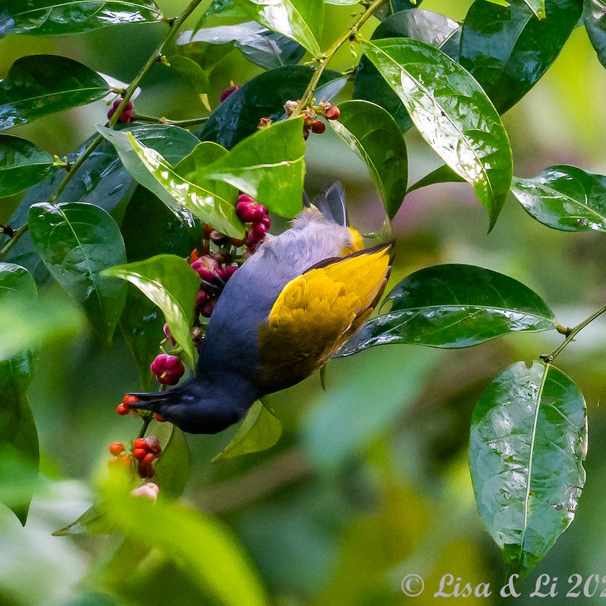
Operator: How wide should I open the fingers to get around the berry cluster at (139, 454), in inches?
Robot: 0.7in.
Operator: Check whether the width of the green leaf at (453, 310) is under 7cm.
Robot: Yes.
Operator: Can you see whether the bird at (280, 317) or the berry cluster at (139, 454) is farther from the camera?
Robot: The bird.
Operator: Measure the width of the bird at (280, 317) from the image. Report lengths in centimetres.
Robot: 5.4cm.
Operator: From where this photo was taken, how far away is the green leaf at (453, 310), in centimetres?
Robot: 45.0cm.
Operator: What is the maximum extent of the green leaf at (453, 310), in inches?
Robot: 3.2in.
